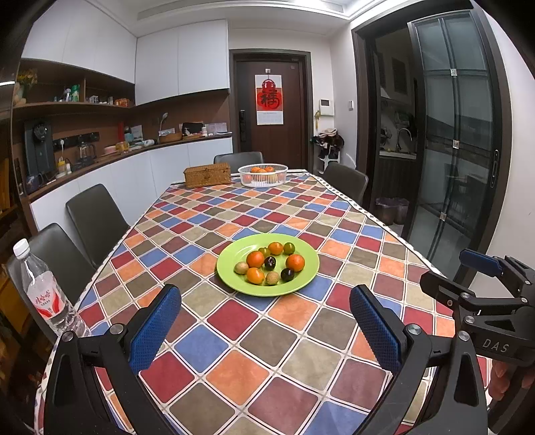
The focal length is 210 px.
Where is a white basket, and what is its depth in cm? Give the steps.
Position in the image: (263, 179)
Edges: (239, 175), (286, 175)
Size in pixels = 286 - 239 = 47 px
Physical size ~ 23.5 cm
Depth = focal length * physical size / size in pixels = 210 * 23.5 / 47 = 105.0 cm
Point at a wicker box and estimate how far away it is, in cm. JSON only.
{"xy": [207, 175], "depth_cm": 105.0}
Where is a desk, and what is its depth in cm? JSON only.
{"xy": [234, 351], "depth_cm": 26.6}
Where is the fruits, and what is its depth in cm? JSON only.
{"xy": [268, 264], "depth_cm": 42.3}
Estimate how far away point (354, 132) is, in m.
1.839
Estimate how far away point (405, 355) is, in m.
0.053
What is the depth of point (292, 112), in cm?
230.5
